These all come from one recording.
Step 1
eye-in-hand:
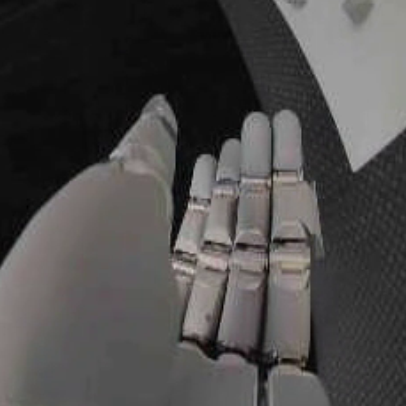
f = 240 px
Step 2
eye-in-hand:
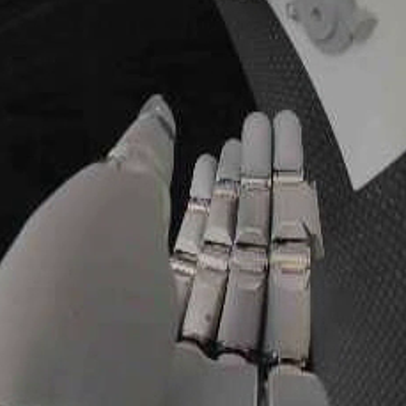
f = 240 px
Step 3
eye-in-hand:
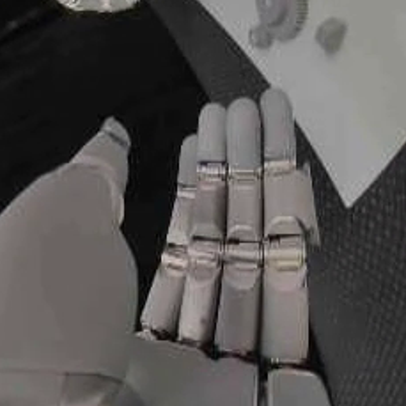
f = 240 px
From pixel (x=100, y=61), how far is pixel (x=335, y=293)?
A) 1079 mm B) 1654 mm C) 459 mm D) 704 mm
A
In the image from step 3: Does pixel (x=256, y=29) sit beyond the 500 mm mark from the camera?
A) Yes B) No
B
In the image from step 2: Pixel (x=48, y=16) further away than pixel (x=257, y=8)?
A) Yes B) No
A
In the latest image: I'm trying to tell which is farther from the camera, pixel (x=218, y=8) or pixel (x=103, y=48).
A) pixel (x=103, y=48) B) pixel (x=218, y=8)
A
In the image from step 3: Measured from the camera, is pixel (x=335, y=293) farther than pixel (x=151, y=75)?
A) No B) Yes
A
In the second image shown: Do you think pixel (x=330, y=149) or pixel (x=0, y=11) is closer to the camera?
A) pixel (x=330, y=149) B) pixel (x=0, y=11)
A
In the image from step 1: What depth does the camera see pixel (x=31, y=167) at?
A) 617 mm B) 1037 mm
A
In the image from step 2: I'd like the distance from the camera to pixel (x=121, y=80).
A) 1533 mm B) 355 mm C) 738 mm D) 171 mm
C
